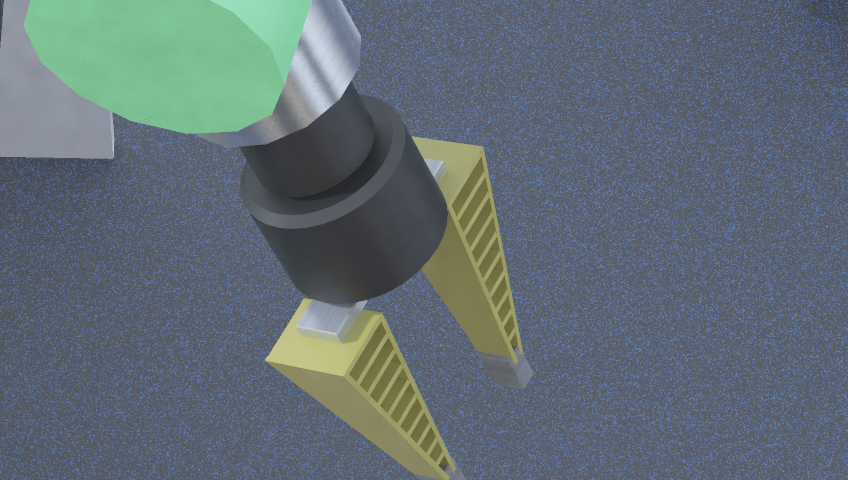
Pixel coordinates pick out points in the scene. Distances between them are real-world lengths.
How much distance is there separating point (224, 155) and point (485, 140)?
228 millimetres

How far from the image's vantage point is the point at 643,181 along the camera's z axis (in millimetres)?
2596

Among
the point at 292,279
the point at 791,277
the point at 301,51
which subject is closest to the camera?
the point at 301,51

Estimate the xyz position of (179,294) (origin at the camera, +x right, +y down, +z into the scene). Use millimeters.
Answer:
(-206, 46, 2516)

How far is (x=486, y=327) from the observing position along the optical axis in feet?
4.082

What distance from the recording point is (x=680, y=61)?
8.734 feet

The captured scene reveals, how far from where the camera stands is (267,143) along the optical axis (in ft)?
3.560

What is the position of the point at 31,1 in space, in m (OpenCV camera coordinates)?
(-0.135, -0.082, 1.028)

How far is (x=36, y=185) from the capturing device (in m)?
2.565

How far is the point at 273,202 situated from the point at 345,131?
43 mm

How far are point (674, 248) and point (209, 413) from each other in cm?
42.8

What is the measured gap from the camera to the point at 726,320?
8.295 feet

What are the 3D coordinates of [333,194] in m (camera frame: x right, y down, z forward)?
(-0.034, -0.017, 1.121)

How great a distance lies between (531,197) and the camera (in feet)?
8.471

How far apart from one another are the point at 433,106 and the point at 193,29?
5.284 ft

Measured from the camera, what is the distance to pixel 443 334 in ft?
8.230

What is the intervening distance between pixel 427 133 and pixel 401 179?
148.5 cm

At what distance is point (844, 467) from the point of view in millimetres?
2462

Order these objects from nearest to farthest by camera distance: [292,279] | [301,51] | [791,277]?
[301,51], [292,279], [791,277]

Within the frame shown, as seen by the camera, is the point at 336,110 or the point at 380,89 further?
the point at 380,89

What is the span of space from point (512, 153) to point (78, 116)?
380 mm

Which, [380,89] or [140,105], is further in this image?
[380,89]

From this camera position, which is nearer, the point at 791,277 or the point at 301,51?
the point at 301,51
